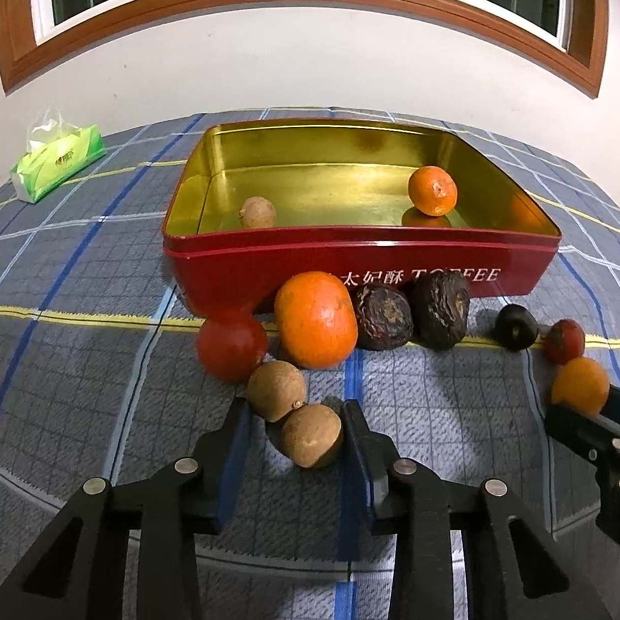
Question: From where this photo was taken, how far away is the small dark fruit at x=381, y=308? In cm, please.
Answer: 13.5 cm

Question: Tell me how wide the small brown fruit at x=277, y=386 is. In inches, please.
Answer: 0.9 in

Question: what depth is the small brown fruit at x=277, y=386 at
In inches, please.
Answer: 4.4 in

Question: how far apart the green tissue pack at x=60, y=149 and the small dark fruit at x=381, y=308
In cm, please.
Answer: 43.8 cm

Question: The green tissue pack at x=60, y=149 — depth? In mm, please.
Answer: 273 mm

